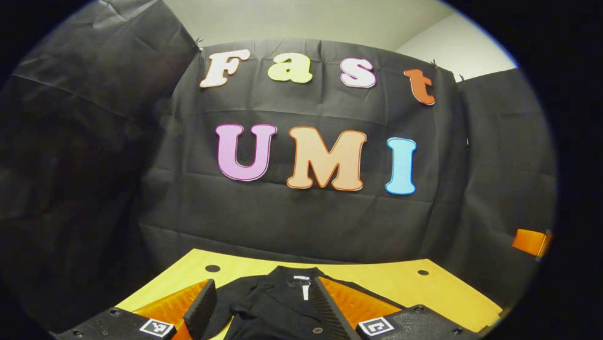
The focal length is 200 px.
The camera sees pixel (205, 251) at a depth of 62.1cm.
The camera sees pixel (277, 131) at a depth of 86.2cm.
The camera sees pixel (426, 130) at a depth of 80.0cm.
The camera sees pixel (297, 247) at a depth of 80.2cm.
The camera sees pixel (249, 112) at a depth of 87.8cm.
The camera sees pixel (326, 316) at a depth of 9.1cm.
